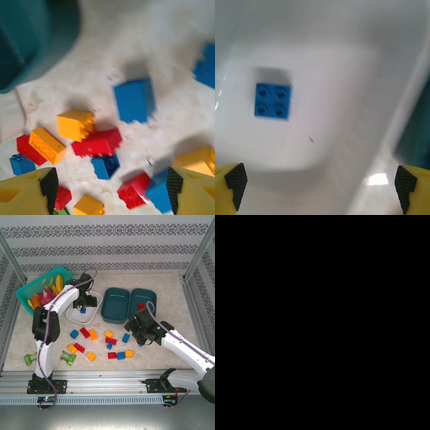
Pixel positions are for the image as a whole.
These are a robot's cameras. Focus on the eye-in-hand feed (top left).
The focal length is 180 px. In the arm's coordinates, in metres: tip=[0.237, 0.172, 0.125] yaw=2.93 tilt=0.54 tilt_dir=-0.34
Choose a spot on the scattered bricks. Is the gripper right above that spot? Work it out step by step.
Scattered bricks: at (98, 142)
Going straight down, the gripper lands at: (168, 105)
Gap right in the image ≈ -0.071 m
Gap up in the image ≈ -0.050 m
Image right, in the arm's axes = (cos(yaw), sin(yaw)) = (cos(2.93), sin(2.93)) = (-0.978, 0.210)
Image up, in the arm's axes = (-sin(yaw), cos(yaw)) = (-0.210, -0.978)
Move = gap right * image right + gap up * image up = -0.071 * (-0.978, 0.210) + (-0.050) * (-0.210, -0.978) = (0.080, 0.034) m
Target = tip + move = (0.237, 0.172) + (0.080, 0.034) = (0.317, 0.206) m
Length of the move = sqrt(0.080^2 + 0.034^2) = 0.087 m
Lined up (within 0.02 m)? 0.087 >= 0.02, so no
